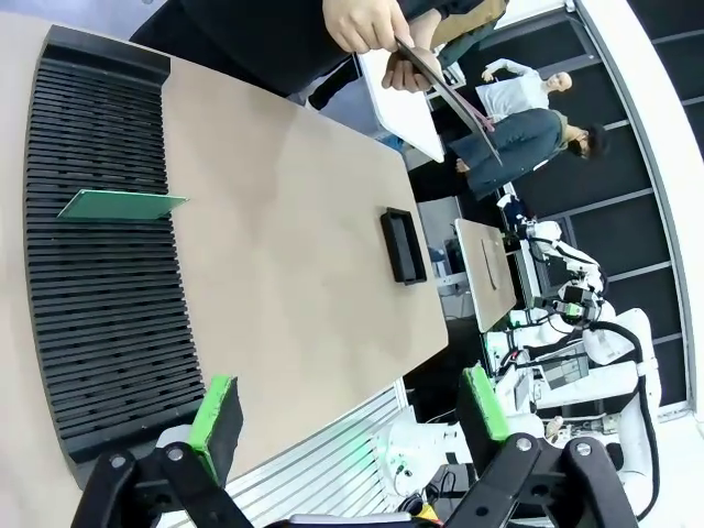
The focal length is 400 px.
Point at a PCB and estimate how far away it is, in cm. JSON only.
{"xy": [122, 205], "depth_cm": 34.2}
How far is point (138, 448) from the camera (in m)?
0.309
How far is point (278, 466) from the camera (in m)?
0.678
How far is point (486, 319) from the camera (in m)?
2.057
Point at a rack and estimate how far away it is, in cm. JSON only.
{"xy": [111, 286], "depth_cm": 34.9}
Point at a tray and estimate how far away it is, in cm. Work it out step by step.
Pixel: (404, 245)
Opposite edges: (393, 208), (412, 282)
Size in pixels = √((412 − 393)² + (282 − 208)²) = 76 px
Real size ≈ 19.1 cm
Depth = focal length × real size ÷ size in pixels = 400 × 19.1 ÷ 76 = 100.5 cm
